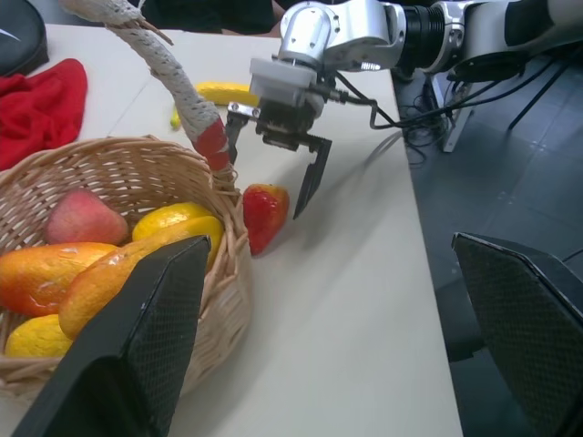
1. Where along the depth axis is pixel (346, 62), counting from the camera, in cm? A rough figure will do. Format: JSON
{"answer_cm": 32}
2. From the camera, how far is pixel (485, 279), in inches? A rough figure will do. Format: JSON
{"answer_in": 3}
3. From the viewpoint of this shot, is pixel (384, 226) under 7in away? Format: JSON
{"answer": false}
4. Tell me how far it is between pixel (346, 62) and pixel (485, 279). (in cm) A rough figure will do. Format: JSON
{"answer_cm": 28}
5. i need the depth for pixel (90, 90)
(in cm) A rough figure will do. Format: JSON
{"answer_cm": 58}
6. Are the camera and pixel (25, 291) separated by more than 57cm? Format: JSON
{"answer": false}
